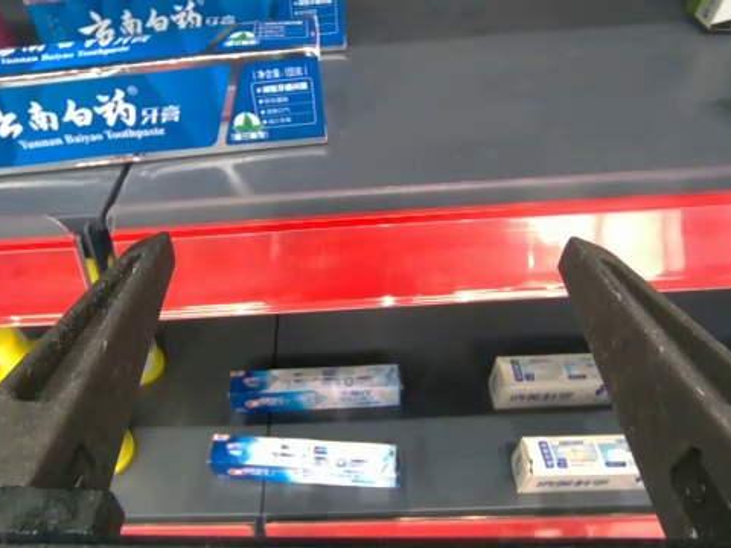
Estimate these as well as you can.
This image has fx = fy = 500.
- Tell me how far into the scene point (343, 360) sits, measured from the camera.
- Maybe 65.7 centimeters.
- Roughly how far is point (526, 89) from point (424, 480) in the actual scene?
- About 43.1 centimeters.
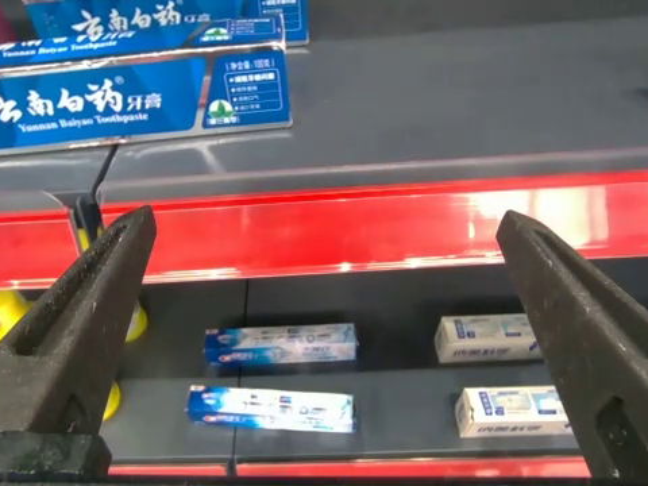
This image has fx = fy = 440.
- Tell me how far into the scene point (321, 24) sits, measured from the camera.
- Maybe 33.5 centimeters.
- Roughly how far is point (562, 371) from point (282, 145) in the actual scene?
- About 16.6 centimeters.
